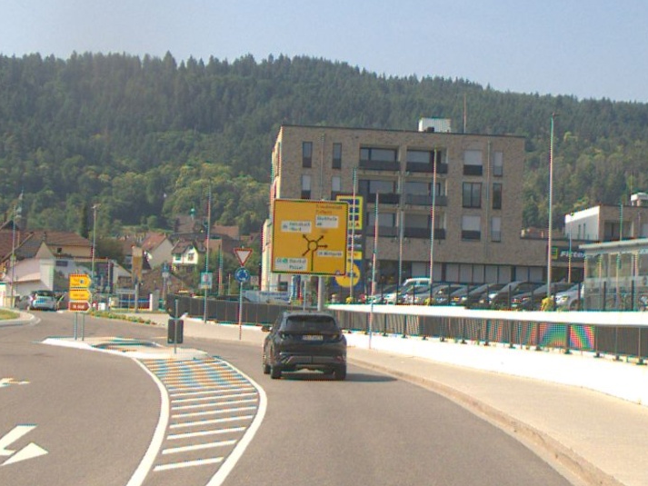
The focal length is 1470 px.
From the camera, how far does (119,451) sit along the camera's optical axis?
16.5 metres

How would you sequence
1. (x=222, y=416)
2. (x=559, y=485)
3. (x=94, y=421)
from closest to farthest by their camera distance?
1. (x=559, y=485)
2. (x=94, y=421)
3. (x=222, y=416)

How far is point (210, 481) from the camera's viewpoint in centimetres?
1345

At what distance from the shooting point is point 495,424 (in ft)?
68.5

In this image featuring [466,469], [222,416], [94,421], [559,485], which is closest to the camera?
[559,485]

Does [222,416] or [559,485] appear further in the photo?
[222,416]

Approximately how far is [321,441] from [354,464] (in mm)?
2705

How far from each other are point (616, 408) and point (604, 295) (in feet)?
105

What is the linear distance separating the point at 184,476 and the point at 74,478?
1035 mm

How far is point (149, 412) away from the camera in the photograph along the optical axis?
23261 mm

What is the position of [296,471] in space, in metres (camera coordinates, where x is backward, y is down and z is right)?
(-14.46, 2.16, -0.27)

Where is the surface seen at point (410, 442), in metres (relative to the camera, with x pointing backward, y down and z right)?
(-17.93, 2.35, 1.06)

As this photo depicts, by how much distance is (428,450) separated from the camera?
16964 mm

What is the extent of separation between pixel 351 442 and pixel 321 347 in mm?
17453

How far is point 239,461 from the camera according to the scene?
15348 mm

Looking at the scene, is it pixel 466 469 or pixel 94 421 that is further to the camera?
pixel 94 421

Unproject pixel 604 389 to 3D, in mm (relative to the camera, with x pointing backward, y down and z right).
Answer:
(-29801, 2849, 5752)

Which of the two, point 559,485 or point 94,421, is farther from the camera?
point 94,421

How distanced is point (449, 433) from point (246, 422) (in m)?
3.29

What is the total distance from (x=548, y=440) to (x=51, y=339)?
41.6 meters

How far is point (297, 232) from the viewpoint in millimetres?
59881

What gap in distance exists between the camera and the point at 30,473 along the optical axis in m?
13.9

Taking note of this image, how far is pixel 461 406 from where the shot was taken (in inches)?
1024
